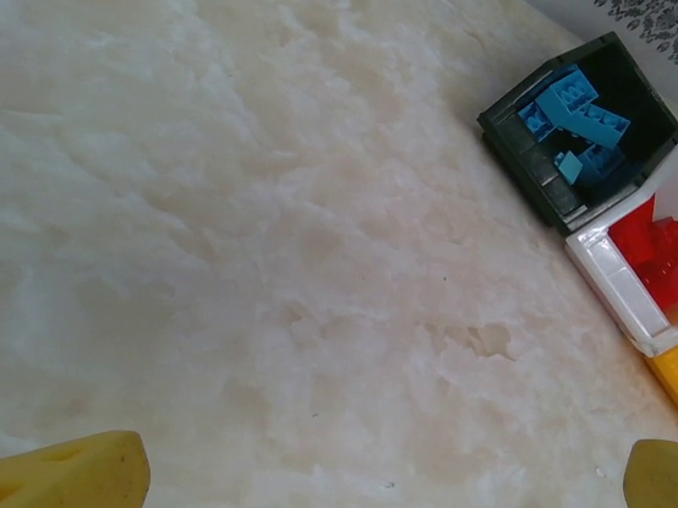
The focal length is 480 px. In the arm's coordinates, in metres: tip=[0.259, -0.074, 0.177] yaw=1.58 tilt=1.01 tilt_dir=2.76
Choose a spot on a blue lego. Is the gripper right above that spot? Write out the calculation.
Blue lego: pixel (567, 96)
Where the gripper would land: (203, 488)
Offset right in the image ≈ 0.247 m
Offset up in the image ≈ 0.326 m
Image right, in the arm's axes = (cos(yaw), sin(yaw)) = (cos(1.58), sin(1.58)) = (-0.009, 1.000)
Image up, in the arm's axes = (-sin(yaw), cos(yaw)) = (-1.000, -0.009)
Move = offset right × image right + offset up × image up = 0.247 × (-0.009, 1.000) + 0.326 × (-1.000, -0.009) = (-0.328, 0.244) m
Goal = tip + move = (0.259, -0.074) + (-0.328, 0.244) = (-0.069, 0.170) m
Length of the move = √((-0.328)² + 0.244²) = 0.409 m
Lined up (within 0.02 m)? 0.409 ≥ 0.02, so no
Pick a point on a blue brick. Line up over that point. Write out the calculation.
Blue brick: pixel (594, 124)
Where the gripper would land: (203, 488)
Offset right in the image ≈ 0.294 m
Offset up in the image ≈ 0.322 m
Image right, in the arm's axes = (cos(yaw), sin(yaw)) = (cos(1.58), sin(1.58)) = (-0.009, 1.000)
Image up, in the arm's axes = (-sin(yaw), cos(yaw)) = (-1.000, -0.009)
Move = offset right × image right + offset up × image up = 0.294 × (-0.009, 1.000) + 0.322 × (-1.000, -0.009) = (-0.325, 0.291) m
Goal = tip + move = (0.259, -0.074) + (-0.325, 0.291) = (-0.066, 0.217) m
Length of the move = √((-0.325)² + 0.291²) = 0.436 m
Already lined up (within 0.02 m)? 0.436 ≥ 0.02, so no
